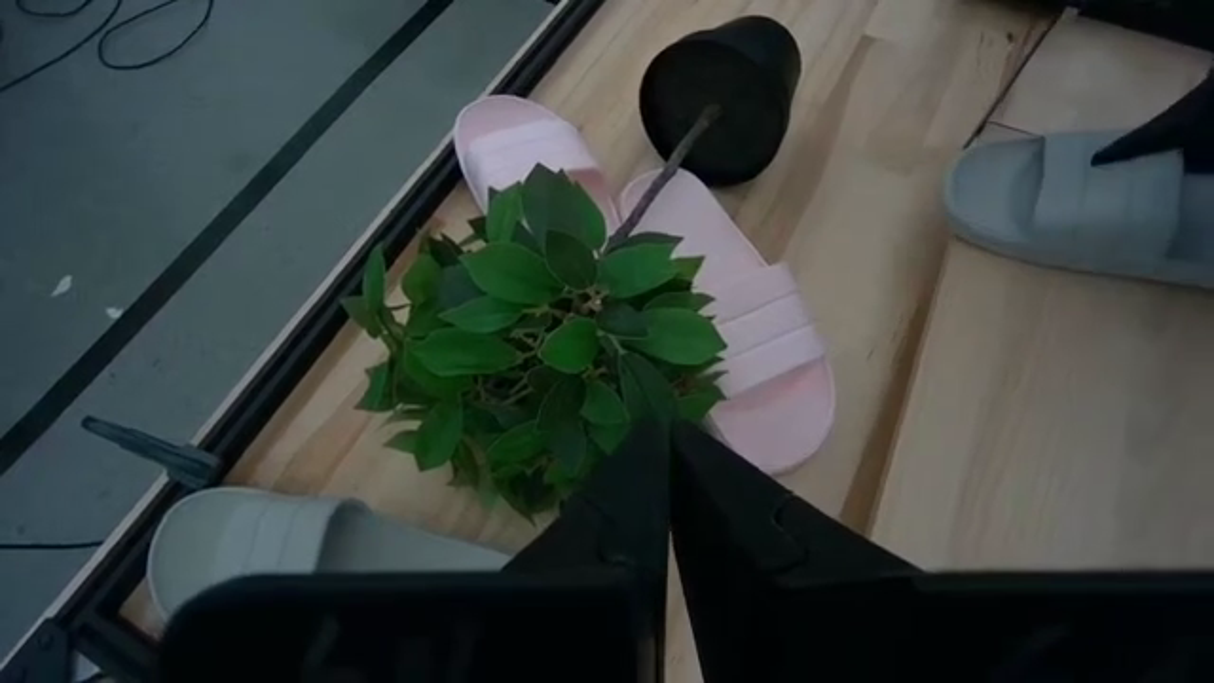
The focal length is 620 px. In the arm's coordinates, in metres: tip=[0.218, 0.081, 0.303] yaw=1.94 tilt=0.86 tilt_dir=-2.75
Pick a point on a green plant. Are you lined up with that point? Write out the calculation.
Green plant: at (554, 344)
Spot straight below the gripper: (640, 621)
Offset right in the picture ≈ -0.036 m
Offset up in the picture ≈ 0.086 m
Picture right, in the arm's axes = (cos(yaw), sin(yaw)) = (cos(1.94), sin(1.94)) = (-0.361, 0.933)
Picture up, in the arm's axes = (-sin(yaw), cos(yaw)) = (-0.933, -0.361)
Move = offset right × picture right + offset up × picture up = -0.036 × (-0.361, 0.933) + 0.086 × (-0.933, -0.361) = (-0.067, -0.065) m
Goal = tip + move = (0.218, 0.081) + (-0.067, -0.065) = (0.151, 0.016) m
Length of the move = √((-0.067)² + (-0.065)²) = 0.093 m
Lined up (within 0.02 m)? 0.093 ≥ 0.02, so no
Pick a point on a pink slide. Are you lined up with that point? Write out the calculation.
Pink slide: at (772, 416)
Spot straight below the gripper: (640, 621)
Offset right in the picture ≈ 0.090 m
Offset up in the picture ≈ 0.123 m
Picture right, in the arm's axes = (cos(yaw), sin(yaw)) = (cos(1.94), sin(1.94)) = (-0.361, 0.933)
Picture up, in the arm's axes = (-sin(yaw), cos(yaw)) = (-0.933, -0.361)
Move = offset right × picture right + offset up × picture up = 0.090 × (-0.361, 0.933) + 0.123 × (-0.933, -0.361) = (-0.147, 0.040) m
Goal = tip + move = (0.218, 0.081) + (-0.147, 0.040) = (0.071, 0.121) m
Length of the move = √((-0.147)² + 0.040²) = 0.152 m
Lined up (within 0.02 m)? 0.152 ≥ 0.02, so no
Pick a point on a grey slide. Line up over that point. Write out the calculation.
Grey slide: at (1114, 219)
Spot straight below the gripper: (640, 621)
Offset right in the picture ≈ 0.304 m
Offset up in the picture ≈ 0.223 m
Picture right, in the arm's axes = (cos(yaw), sin(yaw)) = (cos(1.94), sin(1.94)) = (-0.361, 0.933)
Picture up, in the arm's axes = (-sin(yaw), cos(yaw)) = (-0.933, -0.361)
Move = offset right × picture right + offset up × picture up = 0.304 × (-0.361, 0.933) + 0.223 × (-0.933, -0.361) = (-0.318, 0.203) m
Goal = tip + move = (0.218, 0.081) + (-0.318, 0.203) = (-0.100, 0.284) m
Length of the move = √((-0.318)² + 0.203²) = 0.377 m
Lined up before the move (within 0.02 m)? 0.377 ≥ 0.02, so no
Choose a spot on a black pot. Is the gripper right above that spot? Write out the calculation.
Black pot: at (731, 67)
Spot straight below the gripper: (640, 621)
Offset right in the picture ≈ 0.072 m
Offset up in the picture ≈ 0.359 m
Picture right, in the arm's axes = (cos(yaw), sin(yaw)) = (cos(1.94), sin(1.94)) = (-0.361, 0.933)
Picture up, in the arm's axes = (-sin(yaw), cos(yaw)) = (-0.933, -0.361)
Move = offset right × picture right + offset up × picture up = 0.072 × (-0.361, 0.933) + 0.359 × (-0.933, -0.361) = (-0.361, -0.062) m
Goal = tip + move = (0.218, 0.081) + (-0.361, -0.062) = (-0.143, 0.019) m
Length of the move = √((-0.361)² + (-0.062)²) = 0.366 m
Lined up (within 0.02 m)? 0.366 ≥ 0.02, so no
